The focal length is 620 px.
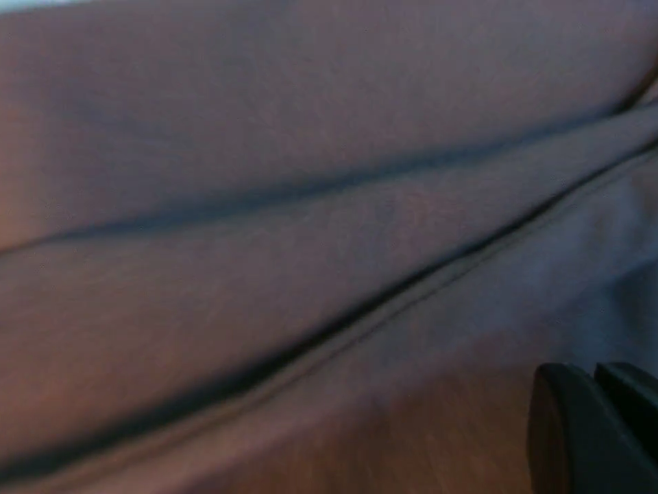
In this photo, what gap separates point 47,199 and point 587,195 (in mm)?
135

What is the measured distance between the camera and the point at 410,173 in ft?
0.52

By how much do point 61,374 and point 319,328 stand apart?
56mm

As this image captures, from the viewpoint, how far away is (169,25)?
0.14m

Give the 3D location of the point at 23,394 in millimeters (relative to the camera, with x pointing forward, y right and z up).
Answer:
(126, -61, -29)

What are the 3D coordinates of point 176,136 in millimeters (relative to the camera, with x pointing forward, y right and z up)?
(140, -34, 25)

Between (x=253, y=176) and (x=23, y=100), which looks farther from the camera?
(x=253, y=176)

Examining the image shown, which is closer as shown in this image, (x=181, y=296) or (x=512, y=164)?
(x=181, y=296)

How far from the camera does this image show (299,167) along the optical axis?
15.2cm

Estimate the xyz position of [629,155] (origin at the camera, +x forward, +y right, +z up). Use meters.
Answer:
(0.177, 0.087, 0.026)

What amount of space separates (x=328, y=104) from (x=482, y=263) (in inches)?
2.21

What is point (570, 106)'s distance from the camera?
0.17 meters

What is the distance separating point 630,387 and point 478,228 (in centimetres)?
6.7

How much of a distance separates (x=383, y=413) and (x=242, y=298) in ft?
0.14

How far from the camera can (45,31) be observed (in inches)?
4.99

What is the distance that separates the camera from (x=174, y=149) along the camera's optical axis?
5.51 inches

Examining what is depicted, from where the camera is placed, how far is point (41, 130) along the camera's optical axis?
0.13m

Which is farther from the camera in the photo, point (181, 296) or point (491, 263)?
point (491, 263)

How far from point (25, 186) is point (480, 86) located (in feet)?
0.37

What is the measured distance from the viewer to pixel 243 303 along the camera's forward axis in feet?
0.46

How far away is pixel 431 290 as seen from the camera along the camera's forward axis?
6.09 inches
